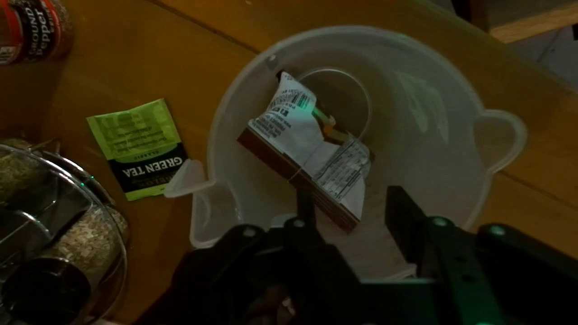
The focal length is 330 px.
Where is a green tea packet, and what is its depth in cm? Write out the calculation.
Location: (135, 133)
Edge pixels: (126, 110), (160, 194)
Span in the image = √((160 - 126)² + (194 - 110)²) = 91 px
Real span ≈ 7.6 cm
Distance from the camera = focal length × real span / span in the image = 330 × 7.6 / 91 = 27.6 cm
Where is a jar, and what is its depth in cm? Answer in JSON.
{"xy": [37, 34], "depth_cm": 20.8}
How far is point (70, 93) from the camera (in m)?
0.260
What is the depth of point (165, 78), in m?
0.256
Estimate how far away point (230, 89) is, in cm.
25.3
